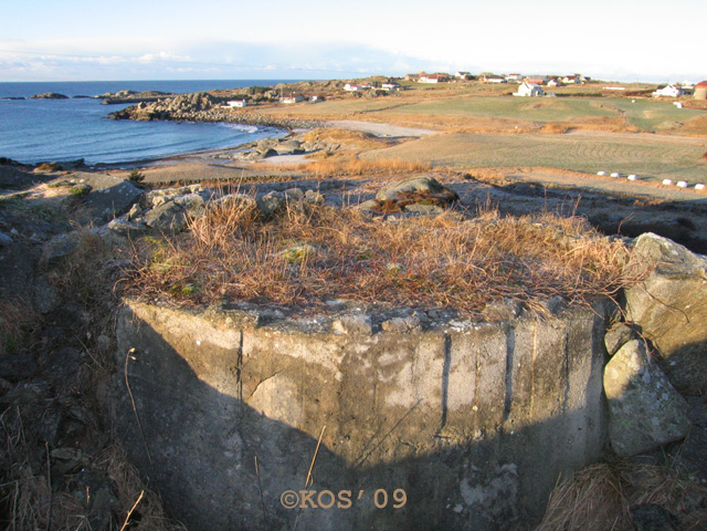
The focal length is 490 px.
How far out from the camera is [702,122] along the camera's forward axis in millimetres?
34312

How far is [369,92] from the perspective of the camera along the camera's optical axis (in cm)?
7612

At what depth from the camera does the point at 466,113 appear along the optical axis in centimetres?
4934

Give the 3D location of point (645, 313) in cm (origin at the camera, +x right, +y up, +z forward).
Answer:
(254, -42, 423)

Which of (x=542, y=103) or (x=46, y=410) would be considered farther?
(x=542, y=103)

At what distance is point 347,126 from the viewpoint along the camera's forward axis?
44.1 metres

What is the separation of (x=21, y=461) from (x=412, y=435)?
2.88 metres

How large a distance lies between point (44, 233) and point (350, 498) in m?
5.73

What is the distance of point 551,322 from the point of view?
3.61 m

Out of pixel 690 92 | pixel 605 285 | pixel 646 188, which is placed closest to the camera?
pixel 605 285

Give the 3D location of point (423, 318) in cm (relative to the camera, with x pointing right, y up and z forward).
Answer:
(52, -39, 361)

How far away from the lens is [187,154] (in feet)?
107

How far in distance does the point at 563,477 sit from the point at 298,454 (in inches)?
81.6

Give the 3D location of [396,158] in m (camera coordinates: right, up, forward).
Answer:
(1.98, 4.95, 22.56)

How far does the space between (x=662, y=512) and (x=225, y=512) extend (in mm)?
3054

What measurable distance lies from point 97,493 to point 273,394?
153 cm

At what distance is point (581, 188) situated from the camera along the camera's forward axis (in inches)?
618

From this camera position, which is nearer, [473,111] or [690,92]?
[473,111]

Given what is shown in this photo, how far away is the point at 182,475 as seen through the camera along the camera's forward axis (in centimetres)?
368

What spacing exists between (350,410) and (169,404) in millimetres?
1432

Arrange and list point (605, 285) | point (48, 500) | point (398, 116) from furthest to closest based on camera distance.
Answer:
point (398, 116) → point (605, 285) → point (48, 500)

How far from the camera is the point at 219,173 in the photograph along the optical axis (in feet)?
65.7

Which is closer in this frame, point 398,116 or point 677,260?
point 677,260
